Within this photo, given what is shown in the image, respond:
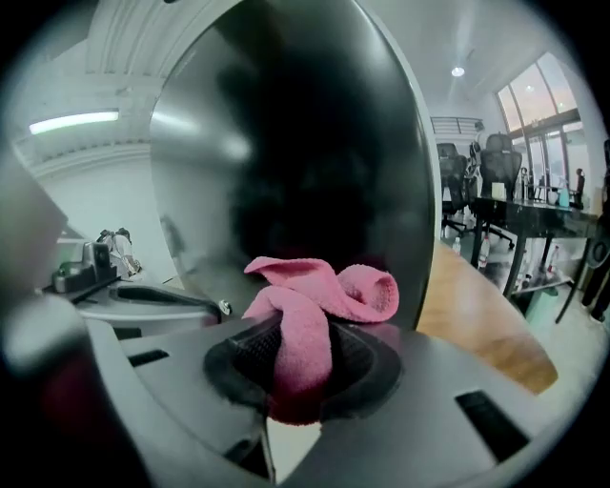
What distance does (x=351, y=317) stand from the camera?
0.094m

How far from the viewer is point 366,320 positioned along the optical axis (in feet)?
0.302

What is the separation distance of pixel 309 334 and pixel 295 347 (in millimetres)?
12

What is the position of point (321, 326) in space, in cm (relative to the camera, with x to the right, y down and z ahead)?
(1.2, 5.7, 8.8)

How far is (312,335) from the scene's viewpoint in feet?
0.270

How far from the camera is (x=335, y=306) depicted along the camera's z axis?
96mm

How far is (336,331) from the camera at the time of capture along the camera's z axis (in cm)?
9.1

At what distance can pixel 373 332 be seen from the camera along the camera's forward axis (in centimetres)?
7.8

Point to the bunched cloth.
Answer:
(315, 306)

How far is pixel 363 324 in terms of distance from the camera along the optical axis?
0.294ft

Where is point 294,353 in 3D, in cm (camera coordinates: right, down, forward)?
(-0.6, 7.0, 7.7)

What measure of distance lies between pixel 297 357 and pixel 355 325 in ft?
0.147

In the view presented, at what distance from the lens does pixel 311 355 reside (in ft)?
0.253
